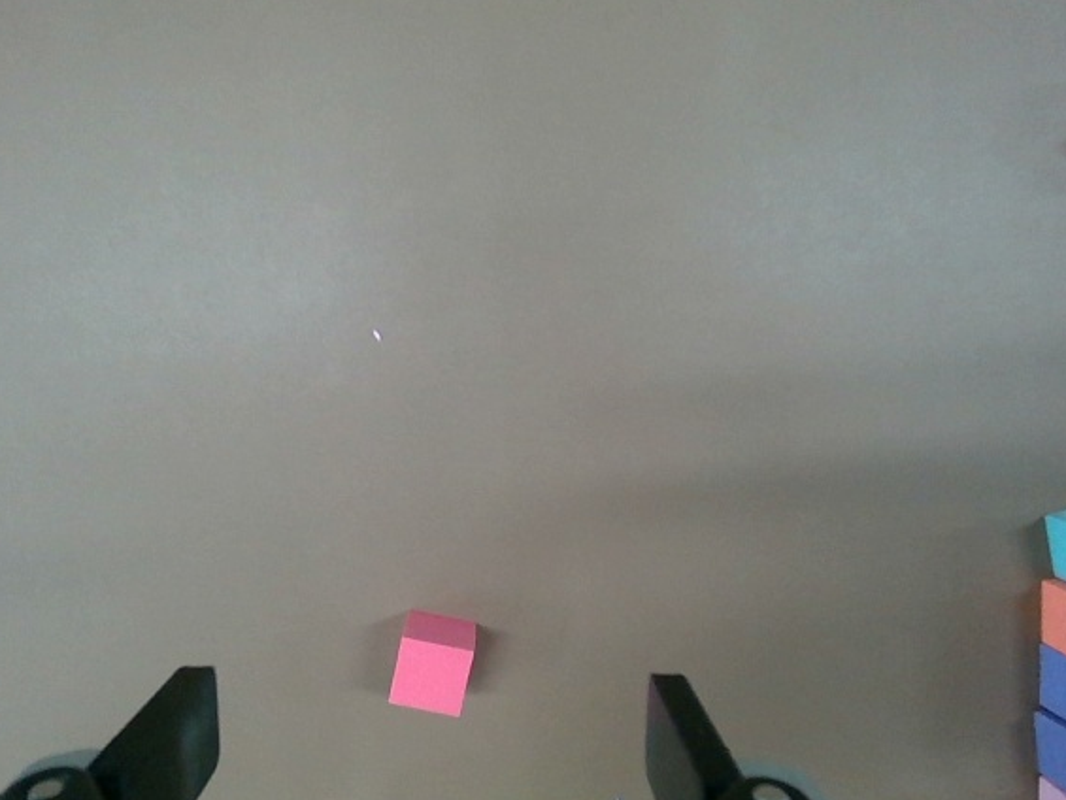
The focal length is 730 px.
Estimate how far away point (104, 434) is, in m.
0.63
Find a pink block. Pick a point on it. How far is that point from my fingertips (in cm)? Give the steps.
Where the fingertips would meet: at (433, 711), depth ≈ 16.4 cm
Pink block: at (433, 666), depth ≈ 60.2 cm
Forward = object depth − fingertip depth = 60.2 − 16.4 = 43.8 cm
Right of the fingertips ≈ -2.8 cm
Down from the fingertips ≈ 12.9 cm
Total distance = √(forward² + right² + down²) = √(43.8² + (-2.8)² + 12.9²) = 45.7 cm
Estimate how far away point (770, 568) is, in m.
0.64
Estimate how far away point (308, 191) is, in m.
0.59
